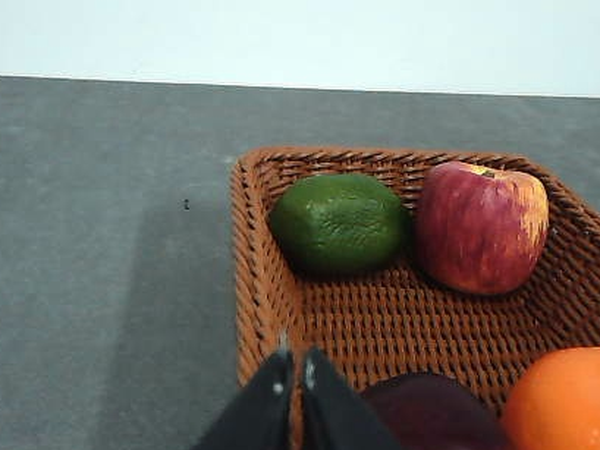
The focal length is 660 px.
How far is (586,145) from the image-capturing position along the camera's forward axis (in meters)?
0.634

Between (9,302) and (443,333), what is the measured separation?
23.1 cm

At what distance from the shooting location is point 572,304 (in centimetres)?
34.3

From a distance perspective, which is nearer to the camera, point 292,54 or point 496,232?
point 496,232

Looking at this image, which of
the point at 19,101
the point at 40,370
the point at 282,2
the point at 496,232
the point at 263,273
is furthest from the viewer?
the point at 282,2

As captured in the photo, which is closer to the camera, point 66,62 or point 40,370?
point 40,370

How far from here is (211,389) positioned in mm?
313

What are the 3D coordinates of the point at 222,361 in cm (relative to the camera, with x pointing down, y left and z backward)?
(6.7, 3.8, -33.1)

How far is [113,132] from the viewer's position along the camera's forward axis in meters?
0.581

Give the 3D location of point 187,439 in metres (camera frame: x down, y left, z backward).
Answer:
(0.091, 0.048, -0.287)

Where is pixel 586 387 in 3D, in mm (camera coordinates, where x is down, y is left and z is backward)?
(56, -99, -232)

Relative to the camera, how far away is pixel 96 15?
2.230ft

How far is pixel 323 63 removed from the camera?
0.727 metres

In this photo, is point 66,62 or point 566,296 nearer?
point 566,296

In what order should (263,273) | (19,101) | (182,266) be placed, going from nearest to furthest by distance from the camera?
(263,273), (182,266), (19,101)

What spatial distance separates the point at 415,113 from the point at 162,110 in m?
0.257

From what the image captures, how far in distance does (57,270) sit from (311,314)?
15.4cm

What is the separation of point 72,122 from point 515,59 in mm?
479

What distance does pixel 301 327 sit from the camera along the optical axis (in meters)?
0.336

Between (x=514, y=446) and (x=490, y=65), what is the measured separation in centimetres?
58.9

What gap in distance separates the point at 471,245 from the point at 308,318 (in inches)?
3.64

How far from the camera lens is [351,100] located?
28.09 inches

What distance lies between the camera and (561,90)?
0.769 meters
